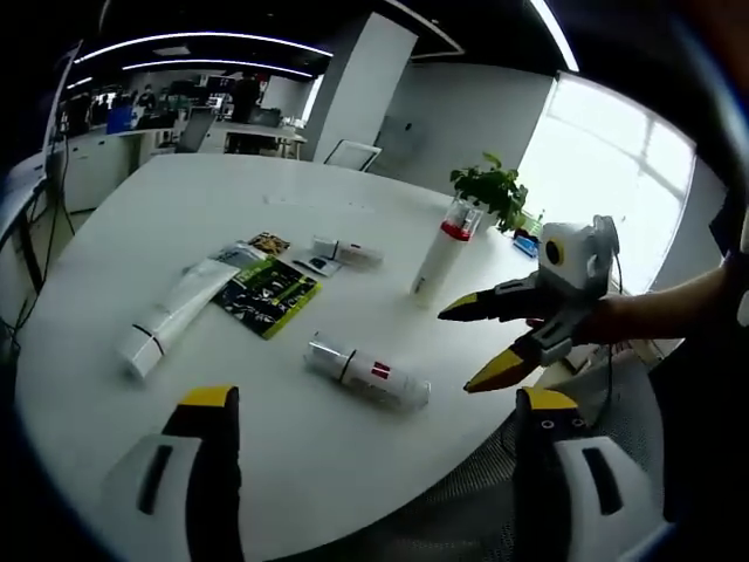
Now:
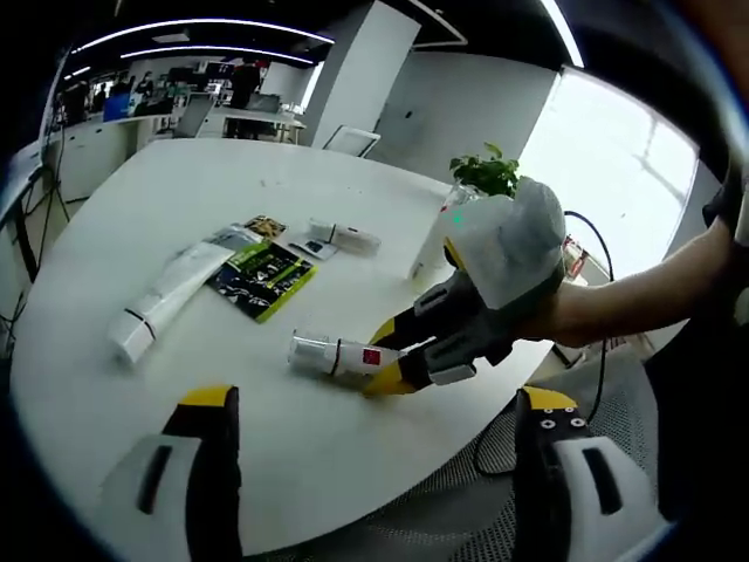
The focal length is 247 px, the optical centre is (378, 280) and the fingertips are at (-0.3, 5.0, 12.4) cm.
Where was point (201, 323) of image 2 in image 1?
[209, 339]
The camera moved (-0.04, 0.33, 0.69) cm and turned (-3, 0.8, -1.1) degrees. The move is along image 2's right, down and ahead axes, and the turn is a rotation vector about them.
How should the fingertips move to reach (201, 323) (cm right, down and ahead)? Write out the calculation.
Same point in image 1: (209, 339)
Lens distortion: too large to triangulate
Estimated depth ≈ 19.0 cm
Right of the camera ≈ -17.0 cm
Down from the camera ≈ 4.1 cm
From the fingertips = (right, down, depth) - fingertips = (-17.0, 4.1, 19.0) - (-0.3, 5.0, 12.4) = (-16.7, -0.9, 6.6) cm
Between the fingers? no
